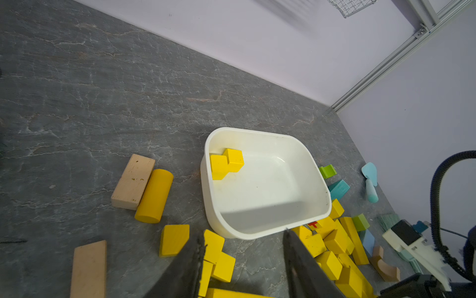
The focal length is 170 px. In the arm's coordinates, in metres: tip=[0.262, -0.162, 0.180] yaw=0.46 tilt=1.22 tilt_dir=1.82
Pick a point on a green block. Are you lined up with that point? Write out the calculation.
Green block: pixel (327, 170)
Where the gripper would land if lowered straight down: (173, 271)
Offset right in the image ~ 0.356 m
Offset up in the image ~ 0.225 m
Image right, in the arm's axes = (cos(yaw), sin(yaw)) = (cos(0.46), sin(0.46)) = (0.896, 0.444)
Image up, in the arm's axes = (-sin(yaw), cos(yaw)) = (-0.444, 0.896)
Move = offset right * image right + offset up * image up = 0.356 * (0.896, 0.444) + 0.225 * (-0.444, 0.896) = (0.219, 0.360) m
Target = tip + move = (0.262, -0.162) + (0.219, 0.360) = (0.481, 0.198) m
Length of the move = sqrt(0.219**2 + 0.360**2) = 0.421 m
Lined up (within 0.02 m)? 0.421 >= 0.02, so no
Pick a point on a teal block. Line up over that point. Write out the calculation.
Teal block: pixel (338, 189)
Where the gripper would land if lowered straight down: (173, 271)
Offset right in the image ~ 0.360 m
Offset up in the image ~ 0.171 m
Image right, in the arm's axes = (cos(yaw), sin(yaw)) = (cos(0.46), sin(0.46)) = (0.896, 0.444)
Image up, in the arm's axes = (-sin(yaw), cos(yaw)) = (-0.444, 0.896)
Move = offset right * image right + offset up * image up = 0.360 * (0.896, 0.444) + 0.171 * (-0.444, 0.896) = (0.247, 0.313) m
Target = tip + move = (0.262, -0.162) + (0.247, 0.313) = (0.509, 0.151) m
Length of the move = sqrt(0.247**2 + 0.313**2) = 0.399 m
Lined up before moving (within 0.02 m)? 0.399 >= 0.02, so no
